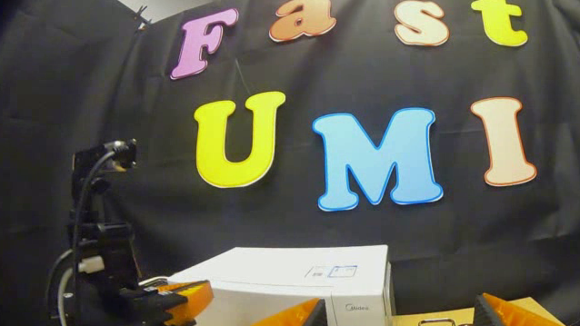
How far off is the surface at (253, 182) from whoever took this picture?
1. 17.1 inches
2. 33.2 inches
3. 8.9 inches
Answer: 2
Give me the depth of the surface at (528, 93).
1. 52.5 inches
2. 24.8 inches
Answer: 2
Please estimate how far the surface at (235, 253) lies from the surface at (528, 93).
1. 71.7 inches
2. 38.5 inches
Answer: 2
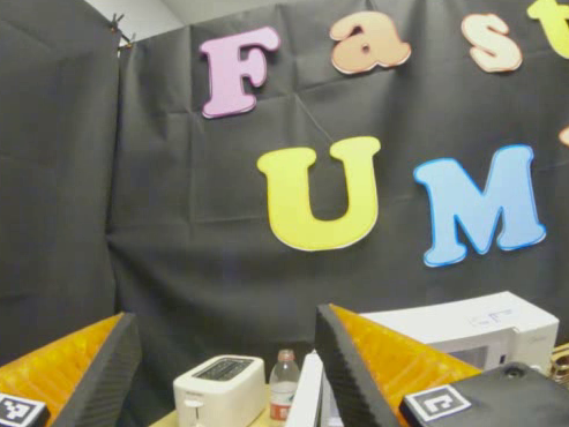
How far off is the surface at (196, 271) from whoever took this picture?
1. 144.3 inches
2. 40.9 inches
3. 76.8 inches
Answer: 2
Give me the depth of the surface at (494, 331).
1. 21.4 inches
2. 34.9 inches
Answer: 1
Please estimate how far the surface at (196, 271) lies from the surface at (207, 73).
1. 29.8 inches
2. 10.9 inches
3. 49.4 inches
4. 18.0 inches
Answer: 1
